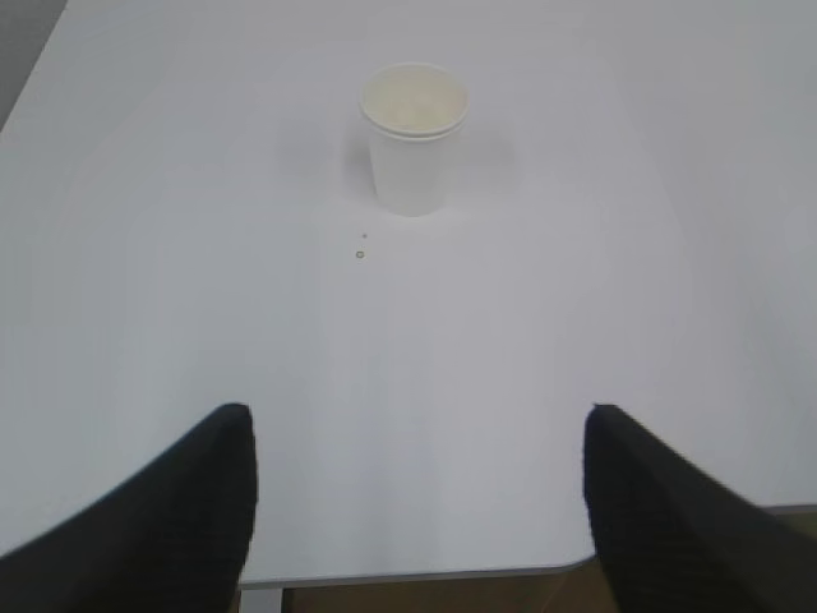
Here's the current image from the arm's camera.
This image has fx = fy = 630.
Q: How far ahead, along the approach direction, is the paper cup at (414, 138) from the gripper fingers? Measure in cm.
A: Roughly 32.5 cm ahead of the tips.
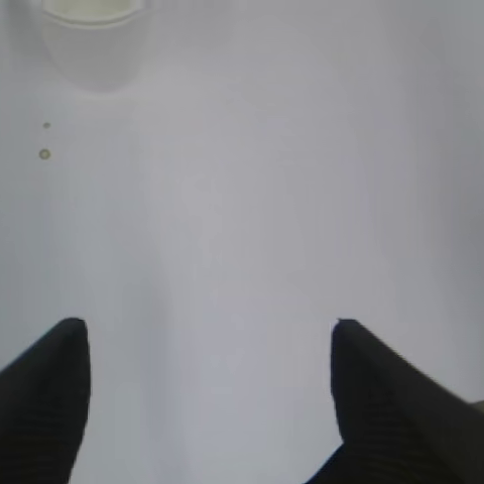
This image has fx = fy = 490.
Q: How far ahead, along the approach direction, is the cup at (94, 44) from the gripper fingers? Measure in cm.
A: Roughly 19.6 cm ahead of the tips.
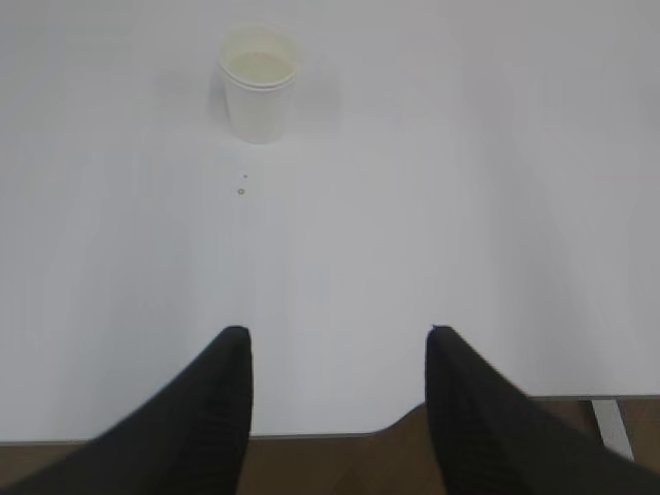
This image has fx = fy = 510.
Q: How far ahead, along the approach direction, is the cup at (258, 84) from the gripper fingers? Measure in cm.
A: Roughly 34.1 cm ahead of the tips.
